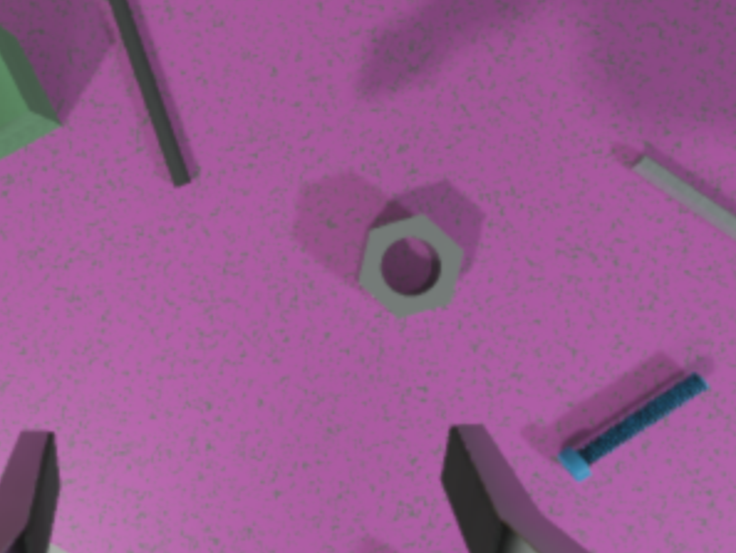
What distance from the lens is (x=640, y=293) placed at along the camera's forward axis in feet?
0.80

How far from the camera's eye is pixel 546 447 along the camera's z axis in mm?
244

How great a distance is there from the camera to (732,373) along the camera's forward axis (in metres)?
0.25

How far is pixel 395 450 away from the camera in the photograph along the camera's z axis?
0.784 feet

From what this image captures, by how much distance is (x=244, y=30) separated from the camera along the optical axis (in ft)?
0.74

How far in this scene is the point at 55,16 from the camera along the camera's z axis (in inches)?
8.64

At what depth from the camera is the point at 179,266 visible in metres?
0.23

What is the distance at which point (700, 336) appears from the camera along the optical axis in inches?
9.70
